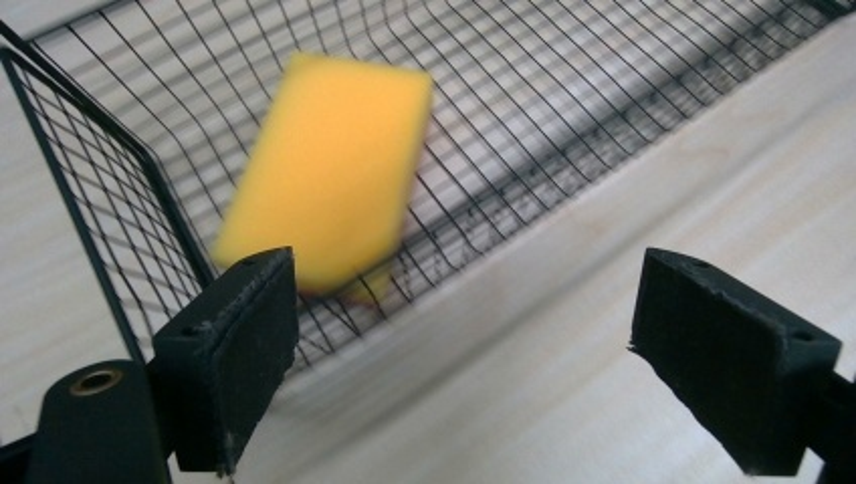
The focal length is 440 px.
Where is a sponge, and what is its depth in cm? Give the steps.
Location: (330, 172)
Endpoints: (253, 149), (409, 197)
Size in the image = √((409 − 253)² + (197 − 149)²) = 163 px
Physical size ≈ 7.1 cm
Depth = focal length × physical size ÷ size in the image = 440 × 7.1 ÷ 163 = 19.2 cm
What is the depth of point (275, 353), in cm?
8.3
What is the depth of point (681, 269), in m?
0.084
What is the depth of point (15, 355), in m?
0.196
